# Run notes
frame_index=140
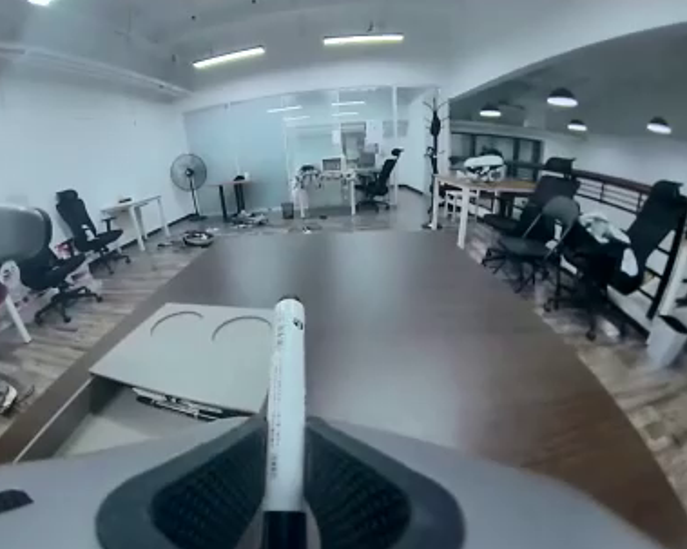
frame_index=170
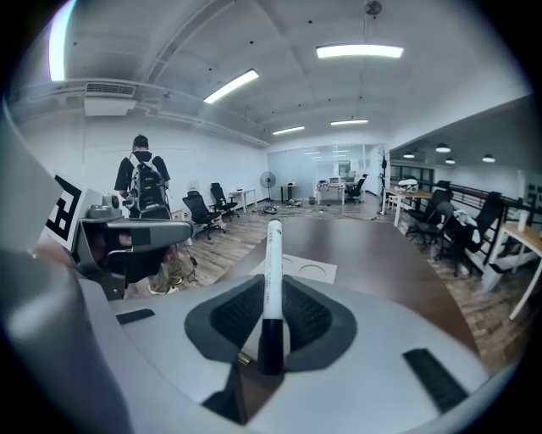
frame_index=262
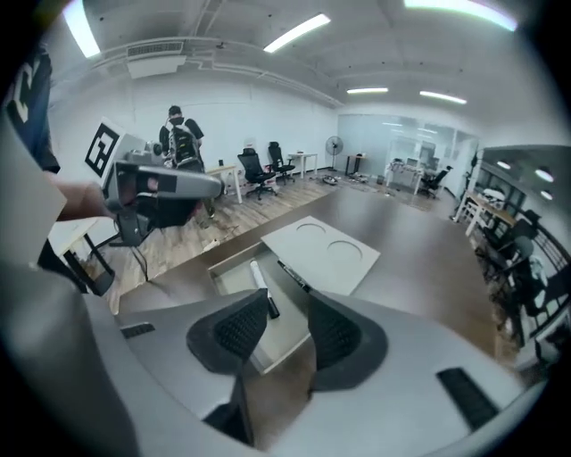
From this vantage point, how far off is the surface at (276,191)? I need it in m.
Roughly 3.10 meters.

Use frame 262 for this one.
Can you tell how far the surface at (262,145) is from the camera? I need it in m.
It's about 3.26 meters away.

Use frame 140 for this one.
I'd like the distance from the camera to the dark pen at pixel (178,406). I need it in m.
Close to 0.25 meters.

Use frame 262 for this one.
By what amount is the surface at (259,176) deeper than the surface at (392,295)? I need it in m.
The surface at (259,176) is farther by 2.35 meters.

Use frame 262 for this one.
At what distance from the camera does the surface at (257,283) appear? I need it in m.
Maybe 0.27 meters.

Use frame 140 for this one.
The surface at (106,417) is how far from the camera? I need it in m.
0.22 meters.

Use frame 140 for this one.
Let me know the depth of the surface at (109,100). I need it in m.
2.80 meters.

